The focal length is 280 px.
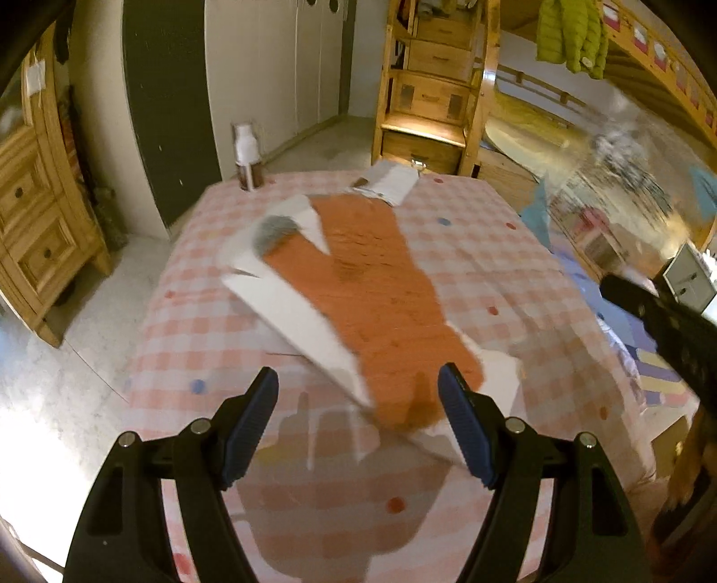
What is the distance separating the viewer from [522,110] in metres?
1.452

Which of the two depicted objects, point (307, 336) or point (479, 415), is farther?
point (307, 336)

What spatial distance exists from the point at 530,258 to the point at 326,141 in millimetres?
1789

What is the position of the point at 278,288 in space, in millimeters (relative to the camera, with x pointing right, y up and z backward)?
(-45, 9, -153)

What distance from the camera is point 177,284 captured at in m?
0.211

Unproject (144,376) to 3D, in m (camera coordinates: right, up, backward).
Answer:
(-0.156, -0.054, -0.153)

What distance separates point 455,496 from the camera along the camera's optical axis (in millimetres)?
121

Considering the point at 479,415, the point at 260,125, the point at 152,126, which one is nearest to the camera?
the point at 479,415

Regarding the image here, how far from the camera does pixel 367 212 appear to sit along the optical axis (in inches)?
7.61

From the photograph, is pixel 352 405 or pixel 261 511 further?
pixel 352 405

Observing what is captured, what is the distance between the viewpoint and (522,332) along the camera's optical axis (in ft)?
0.648

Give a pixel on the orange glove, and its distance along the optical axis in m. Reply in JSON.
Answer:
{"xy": [372, 287], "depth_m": 0.159}

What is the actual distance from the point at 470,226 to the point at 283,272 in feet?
0.763

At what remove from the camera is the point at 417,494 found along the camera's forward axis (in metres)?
0.122

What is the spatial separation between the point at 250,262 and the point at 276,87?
154.0cm

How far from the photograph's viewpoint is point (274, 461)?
0.130 m

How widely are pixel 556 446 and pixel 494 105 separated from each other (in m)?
2.183

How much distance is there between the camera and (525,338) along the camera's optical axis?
0.193m
